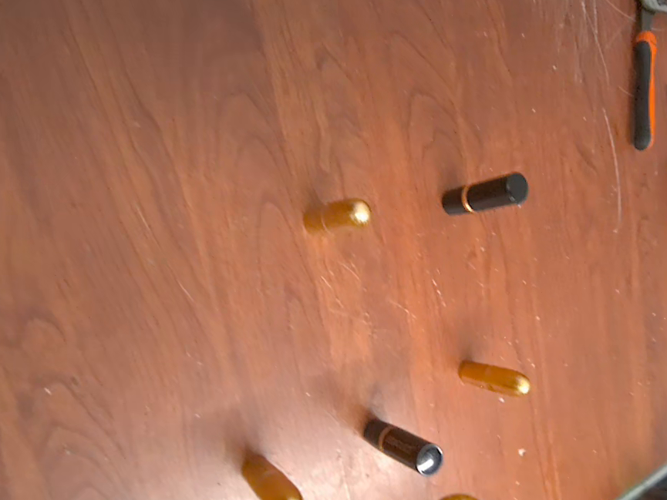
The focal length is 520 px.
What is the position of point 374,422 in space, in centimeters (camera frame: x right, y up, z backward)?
(3.1, -12.1, -38.0)

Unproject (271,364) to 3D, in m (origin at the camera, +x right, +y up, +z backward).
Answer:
(-0.038, -0.074, -0.362)

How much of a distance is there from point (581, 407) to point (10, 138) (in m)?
0.475

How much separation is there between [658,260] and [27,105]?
558 mm

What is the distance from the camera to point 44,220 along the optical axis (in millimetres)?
323

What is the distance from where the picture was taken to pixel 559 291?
1.520 ft

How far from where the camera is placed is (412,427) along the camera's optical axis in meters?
0.398

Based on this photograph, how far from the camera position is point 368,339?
388 millimetres

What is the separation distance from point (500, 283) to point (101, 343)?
29.1 cm

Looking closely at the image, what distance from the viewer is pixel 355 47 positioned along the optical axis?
0.392m

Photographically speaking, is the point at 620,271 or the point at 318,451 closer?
the point at 318,451

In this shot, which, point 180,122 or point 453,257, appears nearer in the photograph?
point 180,122

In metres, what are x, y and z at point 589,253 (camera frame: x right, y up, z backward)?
(0.255, -0.002, -0.481)

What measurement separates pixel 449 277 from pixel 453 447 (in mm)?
134

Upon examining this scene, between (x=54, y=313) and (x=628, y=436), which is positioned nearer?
(x=54, y=313)

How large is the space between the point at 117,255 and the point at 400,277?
18.1cm

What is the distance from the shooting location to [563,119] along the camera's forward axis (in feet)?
1.533

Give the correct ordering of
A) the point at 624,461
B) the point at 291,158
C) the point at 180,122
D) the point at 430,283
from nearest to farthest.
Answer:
the point at 180,122 < the point at 291,158 < the point at 430,283 < the point at 624,461

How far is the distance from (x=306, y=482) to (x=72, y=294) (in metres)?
0.180

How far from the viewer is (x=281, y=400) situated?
1.190 ft

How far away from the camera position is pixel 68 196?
0.327 metres

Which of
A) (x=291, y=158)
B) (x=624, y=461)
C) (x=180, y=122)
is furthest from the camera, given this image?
(x=624, y=461)

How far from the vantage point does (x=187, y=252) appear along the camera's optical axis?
0.347 meters
